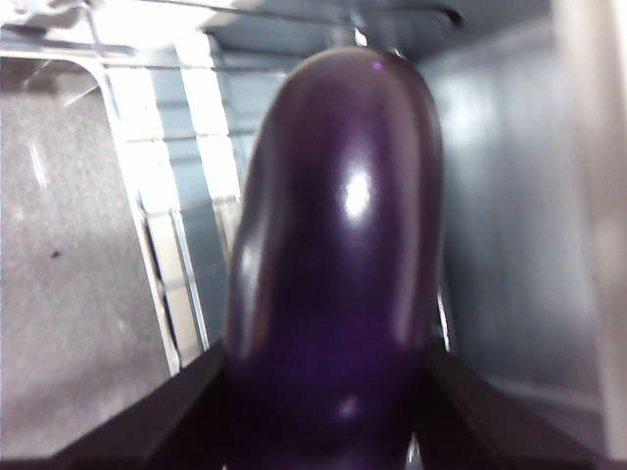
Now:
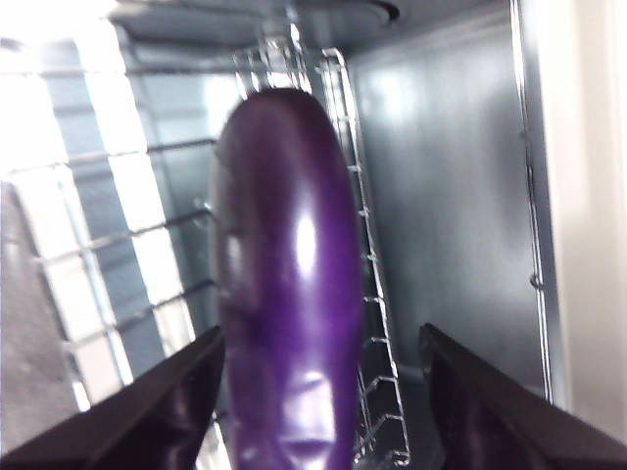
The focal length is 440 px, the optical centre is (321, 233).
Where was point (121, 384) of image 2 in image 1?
[198, 346]
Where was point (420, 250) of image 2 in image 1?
[480, 247]
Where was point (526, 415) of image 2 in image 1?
on the gripper
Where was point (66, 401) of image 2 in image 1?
[152, 355]
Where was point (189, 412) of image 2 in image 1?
on the gripper
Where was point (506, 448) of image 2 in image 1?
on the gripper
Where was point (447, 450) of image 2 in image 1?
on the gripper
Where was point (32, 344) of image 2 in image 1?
[129, 301]
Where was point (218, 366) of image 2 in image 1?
on the gripper
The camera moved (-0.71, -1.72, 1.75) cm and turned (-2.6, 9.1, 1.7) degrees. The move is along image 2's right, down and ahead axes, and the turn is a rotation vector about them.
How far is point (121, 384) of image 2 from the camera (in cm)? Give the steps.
Same point in image 1: (198, 346)
Lens distortion: small
Without the rotation = (198, 346) rotated by (2.6, -9.1, -1.7) degrees = (124, 336)
Shift in y = 336 - 384 = -48 px
Pixels from centre = 336 - 233 = 103 px
Depth = (focal length * move down - pixels from centre * move ahead) / shift = (440 * (-1.72) - 103 * 1.75) / (-48) = (-756.8 - 180.25) / (-48) = -937.05 / (-48) = 19.5 cm
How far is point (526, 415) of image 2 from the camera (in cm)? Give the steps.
Same point in image 1: it moves with the camera, so can't triangulate
Depth by eye: about 7.6 cm
